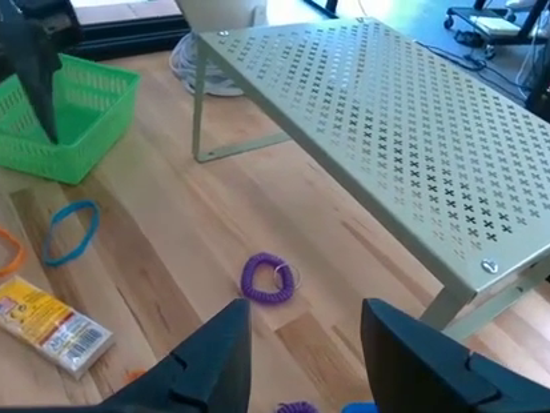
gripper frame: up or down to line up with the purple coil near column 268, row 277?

Shift down.

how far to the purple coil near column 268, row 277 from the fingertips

27.3 cm, roughly.

